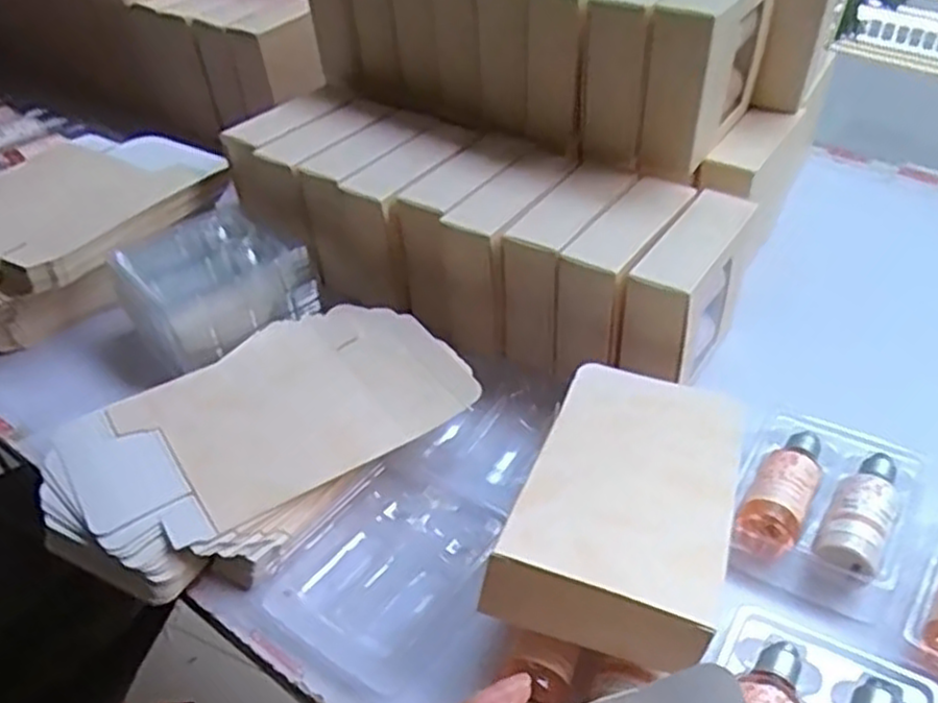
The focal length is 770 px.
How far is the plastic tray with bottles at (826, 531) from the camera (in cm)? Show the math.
Opposite edges: (740, 484), (911, 544)
Actual span ≈ 9.3 cm
Span in pixels = √((911 − 740)² + (544 − 484)²) = 181 px
Distance = focal length × actual span / span in pixels = 770 × 9.3 / 181 = 39.6 cm
